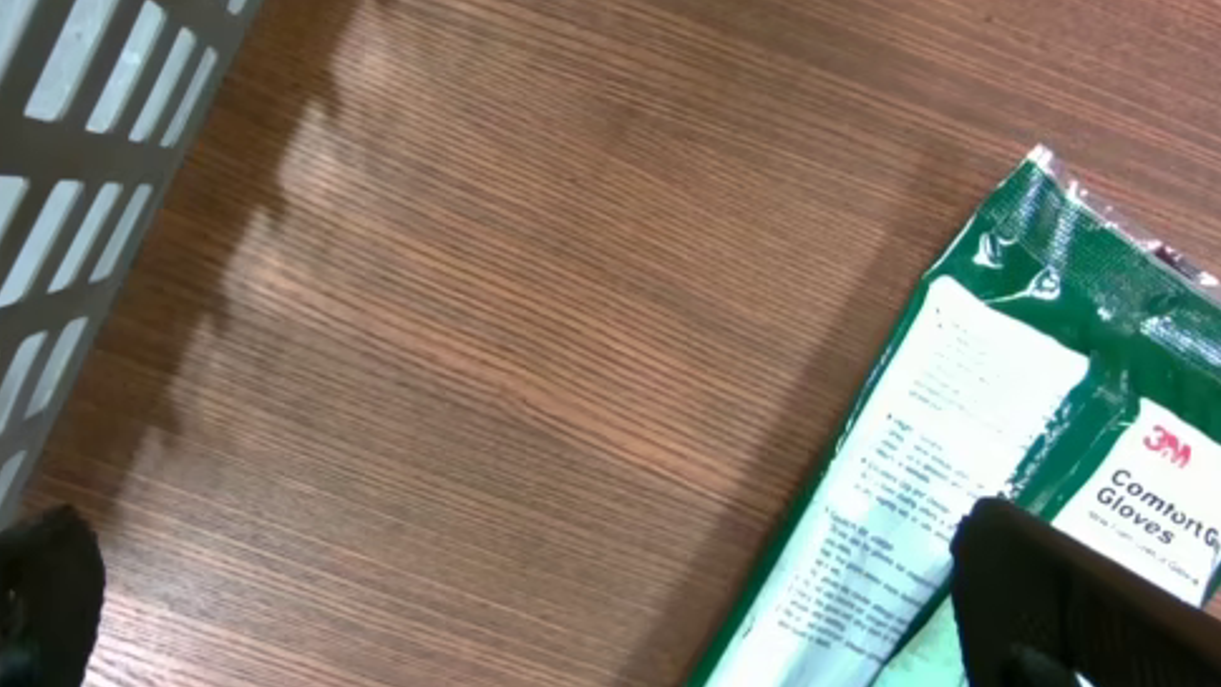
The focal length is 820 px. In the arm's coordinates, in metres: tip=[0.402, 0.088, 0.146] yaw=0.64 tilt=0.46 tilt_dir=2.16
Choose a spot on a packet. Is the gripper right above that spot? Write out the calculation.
Packet: pixel (1083, 388)
Where the gripper would land: (512, 373)
Gap right in the picture ≈ 0.172 m
Gap up in the picture ≈ -0.001 m
Picture right, in the arm's axes = (cos(yaw), sin(yaw)) = (cos(0.64), sin(0.64)) = (0.802, 0.597)
Picture up, in the arm's axes = (-sin(yaw), cos(yaw)) = (-0.597, 0.802)
Move = gap right * picture right + gap up * picture up = 0.172 * (0.802, 0.597) + (-0.001) * (-0.597, 0.802) = (0.139, 0.102) m
Goal = tip + move = (0.402, 0.088) + (0.139, 0.102) = (0.541, 0.190) m
Distance to move = sqrt(0.139^2 + 0.102^2) = 0.172 m
Lined up (within 0.02 m)? 0.172 >= 0.02, so no
